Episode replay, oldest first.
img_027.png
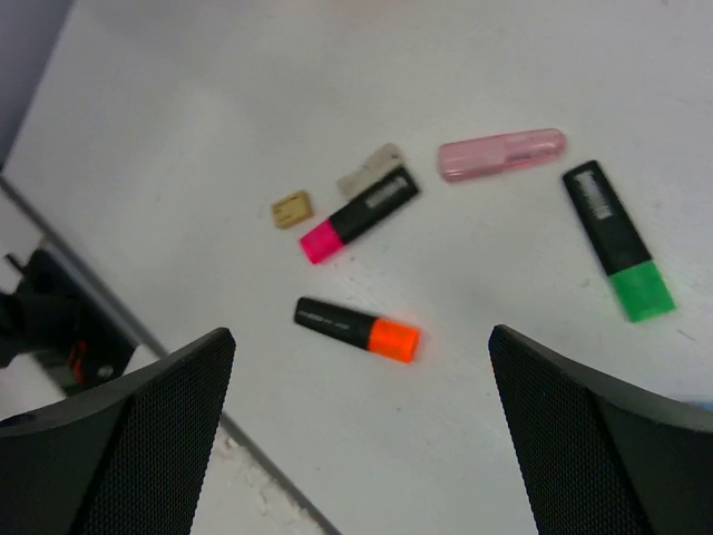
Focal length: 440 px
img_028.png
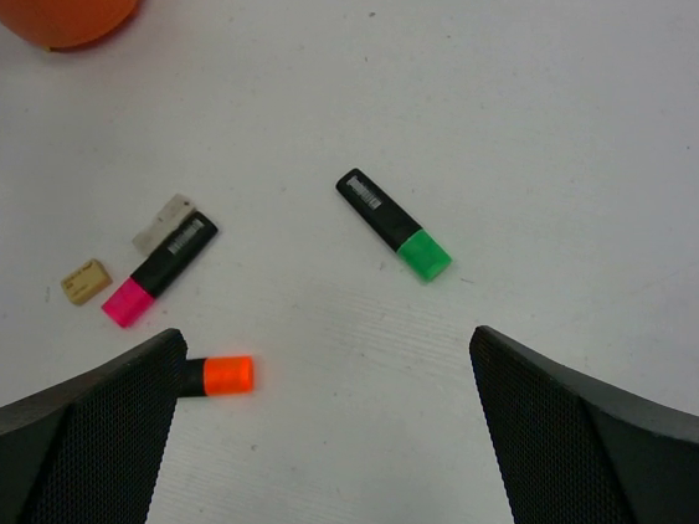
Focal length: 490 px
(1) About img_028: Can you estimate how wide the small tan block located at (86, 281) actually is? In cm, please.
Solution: Approximately 2.4 centimetres
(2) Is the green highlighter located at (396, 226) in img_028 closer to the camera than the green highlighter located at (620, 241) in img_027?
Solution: Nope
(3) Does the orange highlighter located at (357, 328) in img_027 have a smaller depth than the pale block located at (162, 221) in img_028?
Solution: Yep
